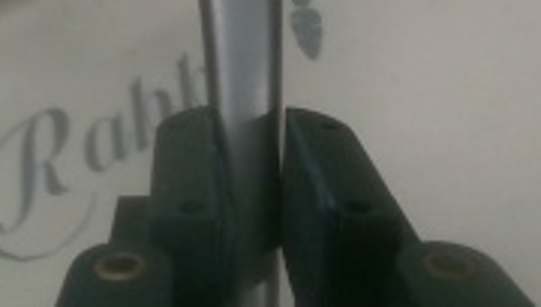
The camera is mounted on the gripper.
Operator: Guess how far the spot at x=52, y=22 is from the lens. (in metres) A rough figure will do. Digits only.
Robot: 0.16
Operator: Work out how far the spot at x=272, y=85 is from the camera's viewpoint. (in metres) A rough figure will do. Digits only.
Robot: 0.09
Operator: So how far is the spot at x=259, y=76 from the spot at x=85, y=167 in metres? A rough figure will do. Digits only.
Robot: 0.08
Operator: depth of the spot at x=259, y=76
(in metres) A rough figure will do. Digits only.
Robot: 0.09
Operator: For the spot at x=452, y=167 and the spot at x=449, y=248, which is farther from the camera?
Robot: spot at x=452, y=167
